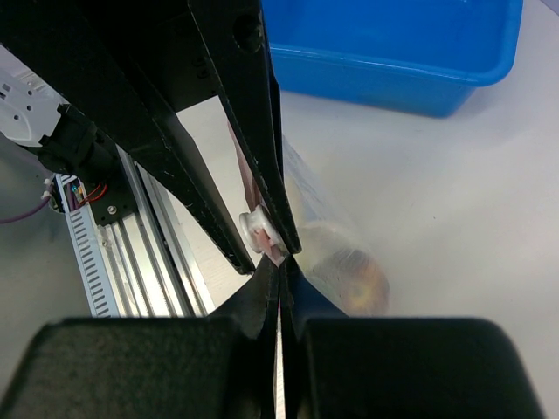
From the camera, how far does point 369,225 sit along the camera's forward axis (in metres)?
0.48

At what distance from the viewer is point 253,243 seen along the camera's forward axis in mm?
127

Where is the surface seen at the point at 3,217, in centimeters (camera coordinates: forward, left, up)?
(57.9, 47.8, -0.8)

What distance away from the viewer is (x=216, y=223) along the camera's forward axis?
4.67 inches

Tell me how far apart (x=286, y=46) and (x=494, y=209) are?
1.179 ft

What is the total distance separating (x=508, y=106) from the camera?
51.5cm

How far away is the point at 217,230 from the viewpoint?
0.12 metres

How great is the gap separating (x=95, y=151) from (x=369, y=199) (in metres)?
0.42

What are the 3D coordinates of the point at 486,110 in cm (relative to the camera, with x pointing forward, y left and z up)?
(51.8, -31.1, 15.7)

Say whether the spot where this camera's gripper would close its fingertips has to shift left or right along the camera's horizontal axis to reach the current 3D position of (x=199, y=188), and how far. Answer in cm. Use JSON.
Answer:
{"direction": "left", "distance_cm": 2.6}

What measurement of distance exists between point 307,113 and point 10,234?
536 mm

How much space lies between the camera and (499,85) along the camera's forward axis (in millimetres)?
529

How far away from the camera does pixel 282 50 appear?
17.76 inches

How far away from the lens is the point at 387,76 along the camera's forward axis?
1.480ft

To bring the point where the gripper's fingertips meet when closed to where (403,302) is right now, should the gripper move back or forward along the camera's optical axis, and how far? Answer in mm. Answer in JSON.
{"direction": "forward", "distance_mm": 296}

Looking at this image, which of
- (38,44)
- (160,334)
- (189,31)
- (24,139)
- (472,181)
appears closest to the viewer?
(160,334)

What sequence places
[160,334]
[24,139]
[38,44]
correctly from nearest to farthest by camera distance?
1. [160,334]
2. [38,44]
3. [24,139]

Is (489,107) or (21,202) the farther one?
(21,202)

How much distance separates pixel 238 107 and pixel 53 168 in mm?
488

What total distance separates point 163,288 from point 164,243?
7.0 cm

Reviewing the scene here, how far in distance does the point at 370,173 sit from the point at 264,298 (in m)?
0.45

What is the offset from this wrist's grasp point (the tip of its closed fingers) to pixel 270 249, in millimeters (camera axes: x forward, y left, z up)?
(-20, 3, 6)

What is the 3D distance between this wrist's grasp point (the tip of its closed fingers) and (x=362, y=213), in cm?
36.2

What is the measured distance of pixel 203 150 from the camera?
564 millimetres

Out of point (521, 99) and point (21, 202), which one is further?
point (21, 202)

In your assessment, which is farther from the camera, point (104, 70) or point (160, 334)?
point (104, 70)

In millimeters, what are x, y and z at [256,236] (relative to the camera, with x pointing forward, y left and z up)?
(126, 10, -8)
